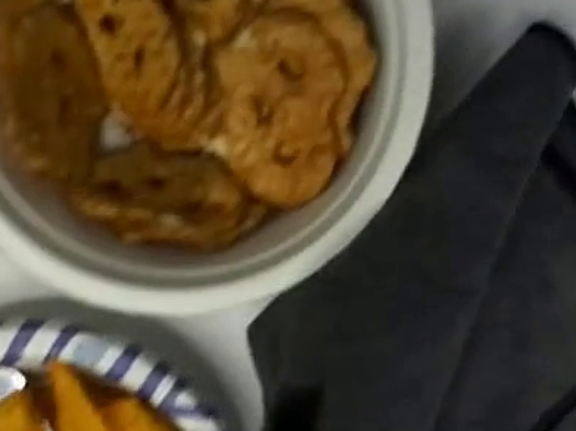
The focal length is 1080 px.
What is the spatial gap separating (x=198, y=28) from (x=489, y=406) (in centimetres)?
15.9

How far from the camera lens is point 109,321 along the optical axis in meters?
0.396

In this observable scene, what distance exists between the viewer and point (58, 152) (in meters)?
0.354

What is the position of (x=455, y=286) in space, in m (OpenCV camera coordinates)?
(0.053, 0.022, 0.337)

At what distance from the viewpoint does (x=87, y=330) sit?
0.361 m

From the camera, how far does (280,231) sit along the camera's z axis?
0.347 m

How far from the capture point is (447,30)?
1.224 feet

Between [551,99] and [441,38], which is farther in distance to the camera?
[441,38]

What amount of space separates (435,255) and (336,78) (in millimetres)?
63

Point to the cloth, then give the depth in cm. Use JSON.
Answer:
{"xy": [501, 327], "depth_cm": 37.1}

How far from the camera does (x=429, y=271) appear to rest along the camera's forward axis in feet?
1.116

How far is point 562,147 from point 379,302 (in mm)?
85

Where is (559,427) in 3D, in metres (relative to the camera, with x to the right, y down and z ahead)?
(0.096, 0.075, 0.372)

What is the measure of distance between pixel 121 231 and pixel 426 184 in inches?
3.89

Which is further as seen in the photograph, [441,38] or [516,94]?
[441,38]

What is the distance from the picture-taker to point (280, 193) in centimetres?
35.4

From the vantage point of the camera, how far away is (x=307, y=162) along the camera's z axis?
13.69 inches
